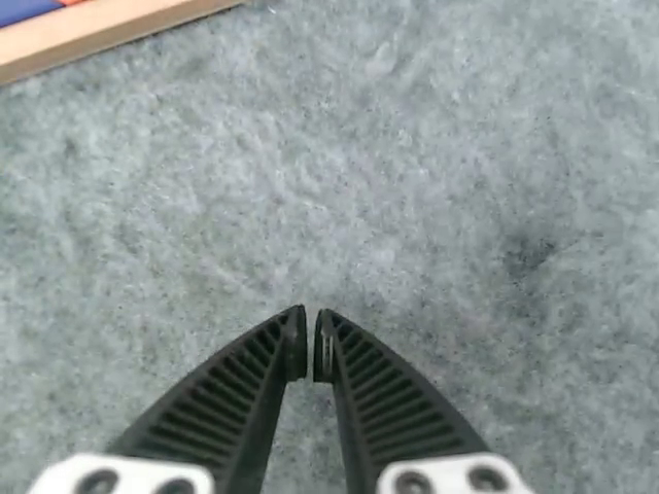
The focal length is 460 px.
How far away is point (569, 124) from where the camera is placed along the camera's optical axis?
0.519 ft

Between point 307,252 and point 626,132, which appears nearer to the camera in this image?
point 307,252

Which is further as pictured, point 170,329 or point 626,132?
point 626,132

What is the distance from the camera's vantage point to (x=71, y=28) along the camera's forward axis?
133 mm

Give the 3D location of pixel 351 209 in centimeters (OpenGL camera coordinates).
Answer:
(0.4, 1.2, -14.3)

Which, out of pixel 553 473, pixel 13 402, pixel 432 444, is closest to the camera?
pixel 432 444

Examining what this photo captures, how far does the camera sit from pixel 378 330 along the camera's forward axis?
0.141 meters

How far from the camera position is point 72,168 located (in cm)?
13.2

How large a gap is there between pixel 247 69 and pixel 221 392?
0.098 metres

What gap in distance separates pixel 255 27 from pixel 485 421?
5.56 inches

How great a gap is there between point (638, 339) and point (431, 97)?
105mm

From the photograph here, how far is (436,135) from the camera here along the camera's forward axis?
0.151m

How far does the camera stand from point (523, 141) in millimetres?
156

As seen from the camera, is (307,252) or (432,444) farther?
(307,252)

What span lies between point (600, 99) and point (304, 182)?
107 millimetres

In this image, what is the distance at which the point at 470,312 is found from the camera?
0.146 meters

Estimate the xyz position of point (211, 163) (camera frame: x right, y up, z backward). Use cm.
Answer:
(-3.8, 2.5, -13.8)

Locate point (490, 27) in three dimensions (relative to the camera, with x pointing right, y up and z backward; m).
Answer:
(0.051, 0.074, -0.157)

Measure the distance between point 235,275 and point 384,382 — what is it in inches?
2.30

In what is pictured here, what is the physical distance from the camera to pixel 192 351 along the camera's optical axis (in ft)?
0.433

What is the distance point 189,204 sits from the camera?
0.447ft

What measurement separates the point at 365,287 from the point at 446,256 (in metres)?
0.028

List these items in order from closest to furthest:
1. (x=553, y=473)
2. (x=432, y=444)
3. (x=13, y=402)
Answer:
(x=432, y=444) < (x=13, y=402) < (x=553, y=473)
